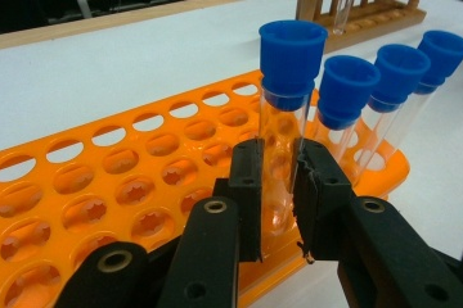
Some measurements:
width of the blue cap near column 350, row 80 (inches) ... 0.6
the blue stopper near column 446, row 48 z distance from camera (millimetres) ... 99
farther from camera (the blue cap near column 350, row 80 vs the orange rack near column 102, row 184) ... orange rack
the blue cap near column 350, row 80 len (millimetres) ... 23
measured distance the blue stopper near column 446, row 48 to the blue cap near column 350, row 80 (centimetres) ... 4.7
